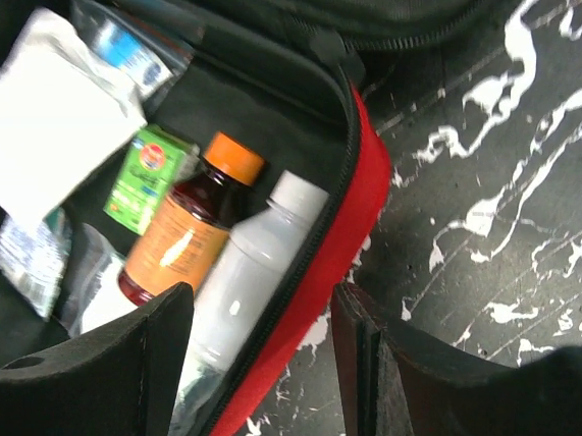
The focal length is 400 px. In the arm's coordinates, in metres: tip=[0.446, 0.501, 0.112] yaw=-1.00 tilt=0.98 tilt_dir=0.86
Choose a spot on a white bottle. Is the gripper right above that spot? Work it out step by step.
White bottle: at (265, 242)
Spot straight below the gripper: (266, 288)
Gap right in the image ~ -0.014 m
Gap up in the image ~ 0.019 m
Image right, in the arm's axes = (cos(yaw), sin(yaw)) = (cos(-1.00), sin(-1.00)) = (0.540, -0.841)
Image up, in the arm's axes = (-sin(yaw), cos(yaw)) = (0.841, 0.540)
Move = gap right * image right + gap up * image up = -0.014 * (0.540, -0.841) + 0.019 * (0.841, 0.540) = (0.008, 0.022) m
Goal = tip + move = (0.446, 0.501) + (0.008, 0.022) = (0.454, 0.523) m
Length of the move = sqrt(0.008**2 + 0.022**2) = 0.023 m
Lined up (within 0.02 m)? 0.023 >= 0.02, so no
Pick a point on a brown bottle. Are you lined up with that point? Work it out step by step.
Brown bottle: at (183, 239)
Spot straight below the gripper: (266, 288)
Gap right in the image ~ -0.058 m
Gap up in the image ~ 0.021 m
Image right, in the arm's axes = (cos(yaw), sin(yaw)) = (cos(-1.00), sin(-1.00)) = (0.540, -0.841)
Image up, in the arm's axes = (-sin(yaw), cos(yaw)) = (0.841, 0.540)
Move = gap right * image right + gap up * image up = -0.058 * (0.540, -0.841) + 0.021 * (0.841, 0.540) = (-0.014, 0.060) m
Goal = tip + move = (0.446, 0.501) + (-0.014, 0.060) = (0.432, 0.561) m
Length of the move = sqrt((-0.014)**2 + 0.060**2) = 0.062 m
Lined up (within 0.02 m)? 0.062 >= 0.02, so no
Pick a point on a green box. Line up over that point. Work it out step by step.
Green box: at (161, 159)
Spot straight below the gripper: (266, 288)
Gap right in the image ~ -0.086 m
Gap up in the image ~ 0.068 m
Image right, in the arm's axes = (cos(yaw), sin(yaw)) = (cos(-1.00), sin(-1.00)) = (0.540, -0.841)
Image up, in the arm's axes = (-sin(yaw), cos(yaw)) = (0.841, 0.540)
Move = gap right * image right + gap up * image up = -0.086 * (0.540, -0.841) + 0.068 * (0.841, 0.540) = (0.011, 0.109) m
Goal = tip + move = (0.446, 0.501) + (0.011, 0.109) = (0.457, 0.610) m
Length of the move = sqrt(0.011**2 + 0.109**2) = 0.110 m
Lined up to begin with (within 0.02 m)? 0.110 >= 0.02, so no
